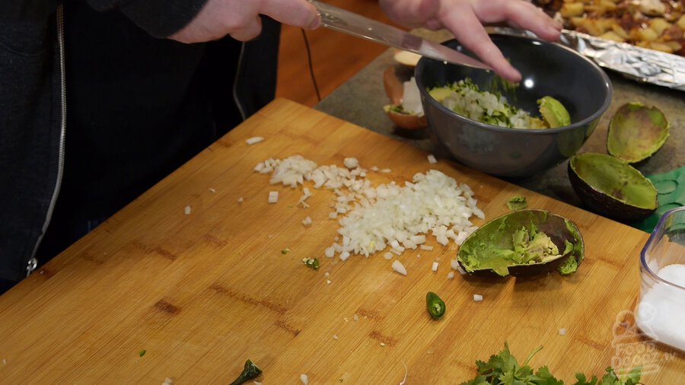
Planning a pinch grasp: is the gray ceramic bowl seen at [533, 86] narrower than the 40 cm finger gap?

yes

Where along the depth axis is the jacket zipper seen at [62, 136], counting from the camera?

I'd say 88.2 cm.

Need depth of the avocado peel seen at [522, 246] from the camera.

Close to 86.5 cm.

